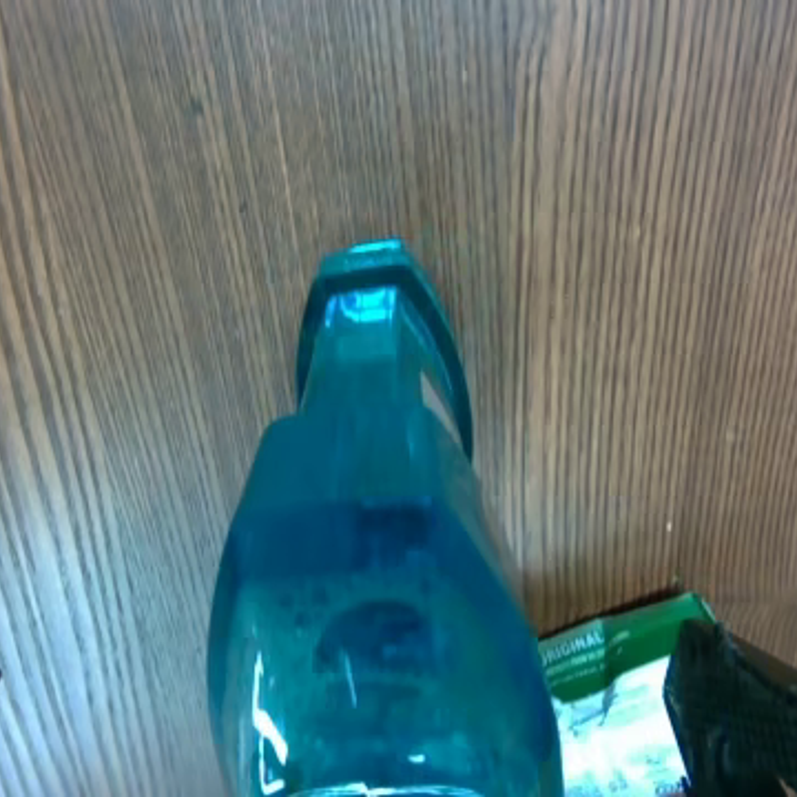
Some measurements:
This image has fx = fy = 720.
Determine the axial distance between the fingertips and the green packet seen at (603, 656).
The gripper's remaining advance to be level with the green packet seen at (603, 656) is 8.3 cm.
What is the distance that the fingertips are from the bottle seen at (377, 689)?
The separation between the fingertips and the bottle seen at (377, 689) measures 3.1 cm.
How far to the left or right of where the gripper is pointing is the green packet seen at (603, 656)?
Centering the tool tip on the green packet seen at (603, 656) calls for a sideways translation of 8.1 cm to the right.
